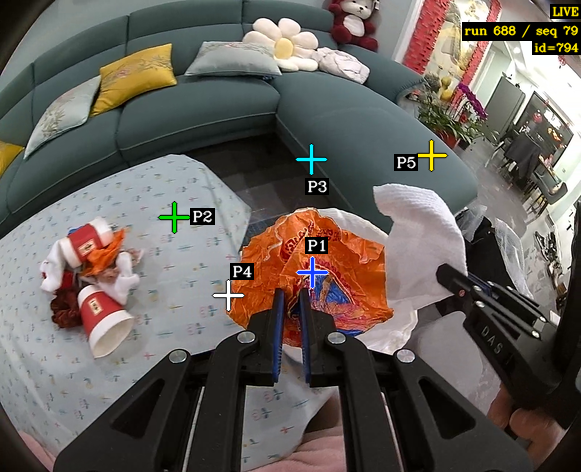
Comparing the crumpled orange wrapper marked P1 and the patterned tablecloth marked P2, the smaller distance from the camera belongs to the crumpled orange wrapper.
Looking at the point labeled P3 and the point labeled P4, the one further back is the point labeled P3.
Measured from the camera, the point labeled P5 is 0.703 m away.
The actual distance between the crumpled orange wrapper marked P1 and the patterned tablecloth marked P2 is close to 0.295 m.
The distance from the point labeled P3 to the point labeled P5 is 0.478 m.
